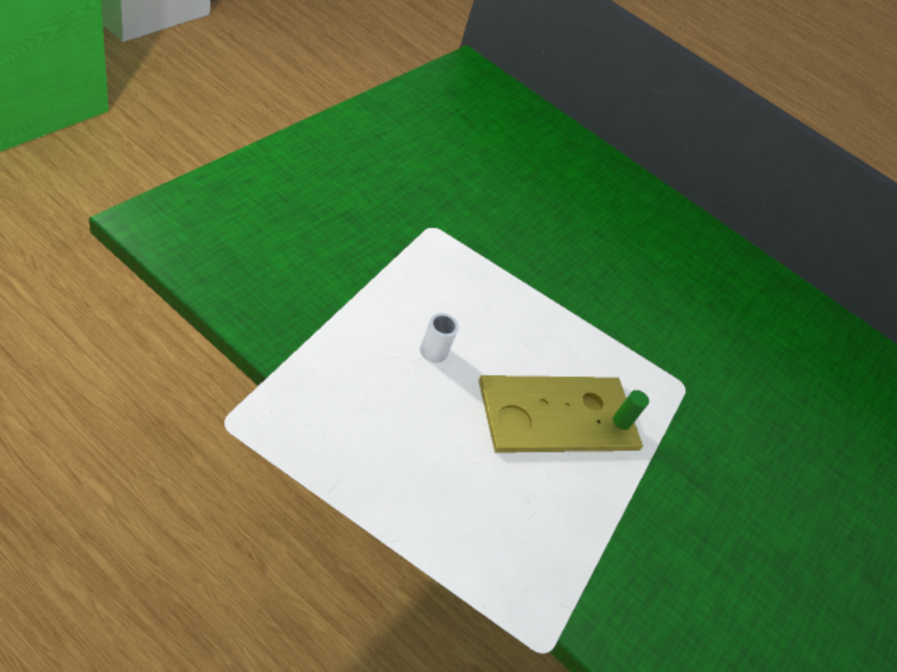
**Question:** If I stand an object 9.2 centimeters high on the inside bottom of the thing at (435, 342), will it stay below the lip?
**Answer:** nope

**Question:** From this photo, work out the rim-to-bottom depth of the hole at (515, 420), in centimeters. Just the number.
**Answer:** 0.4

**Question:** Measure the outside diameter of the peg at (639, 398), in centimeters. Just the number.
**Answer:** 2.4

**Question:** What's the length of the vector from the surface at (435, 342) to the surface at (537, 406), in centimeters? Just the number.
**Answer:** 14.0

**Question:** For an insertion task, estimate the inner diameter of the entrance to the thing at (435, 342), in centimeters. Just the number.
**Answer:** 2.7

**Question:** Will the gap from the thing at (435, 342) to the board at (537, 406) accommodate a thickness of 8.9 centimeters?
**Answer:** nope

